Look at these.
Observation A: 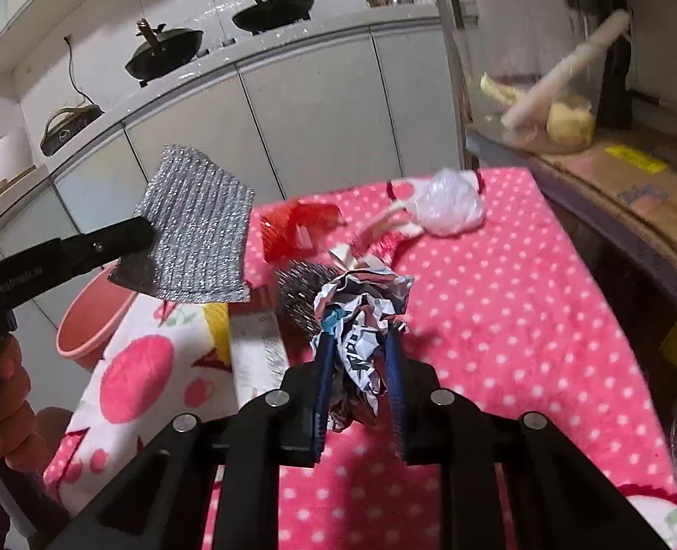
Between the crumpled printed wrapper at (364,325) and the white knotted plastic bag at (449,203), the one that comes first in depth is the crumpled printed wrapper.
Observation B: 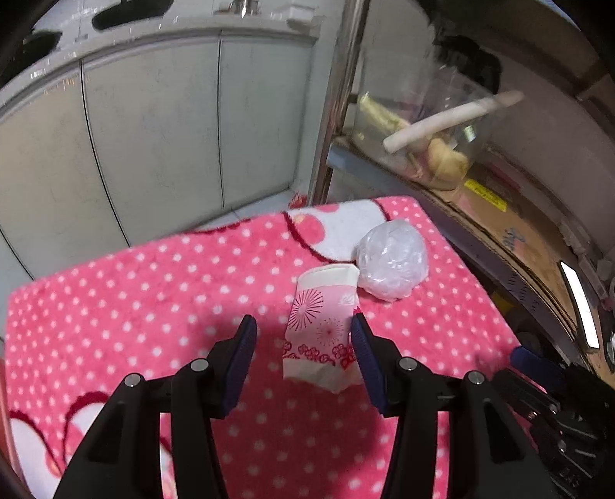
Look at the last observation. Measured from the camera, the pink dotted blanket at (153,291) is 0.154m away.
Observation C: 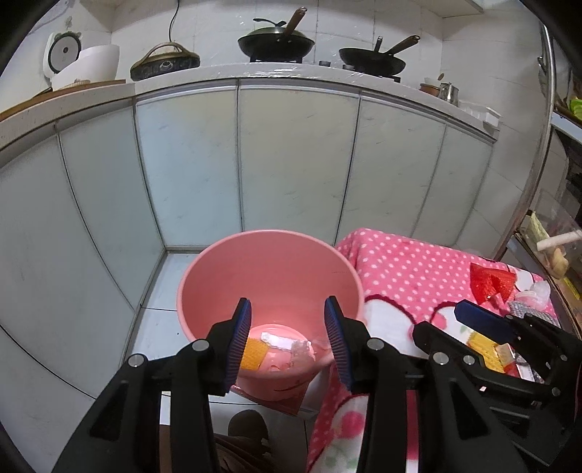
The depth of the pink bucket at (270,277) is 0.374m.
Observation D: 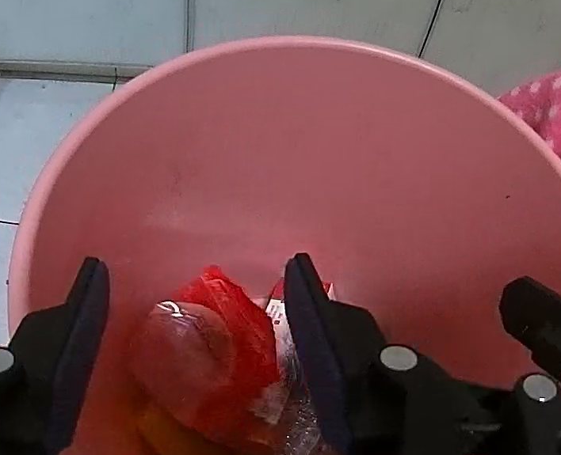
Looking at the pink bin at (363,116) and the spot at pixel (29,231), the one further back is the pink bin at (363,116).
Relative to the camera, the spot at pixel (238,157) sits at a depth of 0.245m.
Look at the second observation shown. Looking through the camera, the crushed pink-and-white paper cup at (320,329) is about 0.131m away.
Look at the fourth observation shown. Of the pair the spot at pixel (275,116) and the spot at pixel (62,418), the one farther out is the spot at pixel (275,116).
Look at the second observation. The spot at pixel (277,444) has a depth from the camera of 0.105m.
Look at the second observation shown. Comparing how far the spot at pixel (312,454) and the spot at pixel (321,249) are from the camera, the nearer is the spot at pixel (312,454).
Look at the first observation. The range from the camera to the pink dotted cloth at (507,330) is 0.193m.
